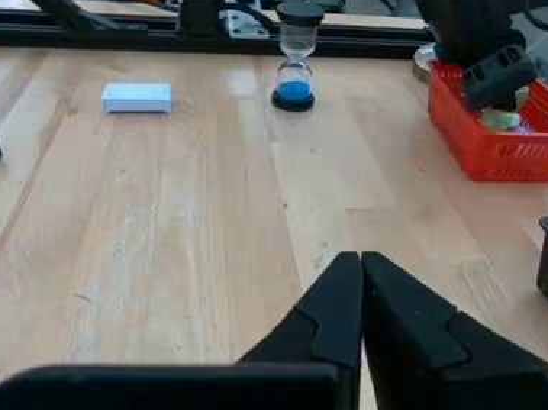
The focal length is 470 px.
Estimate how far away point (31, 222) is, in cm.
32.1
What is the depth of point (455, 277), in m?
0.325
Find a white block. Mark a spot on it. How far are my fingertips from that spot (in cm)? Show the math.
Where the fingertips would meet: pixel (357, 269), depth ~ 10.9 cm
White block: pixel (128, 97), depth ~ 44.3 cm
Forward = object depth - fingertip depth = 44.3 - 10.9 = 33.4 cm
Right of the fingertips ~ -18.4 cm
Down from the fingertips ~ -10.5 cm
Total distance = sqrt(forward**2 + right**2 + down**2) = sqrt(33.4**2 + (-18.4)**2 + (-10.5)**2) = 39.6 cm
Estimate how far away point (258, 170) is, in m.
0.400
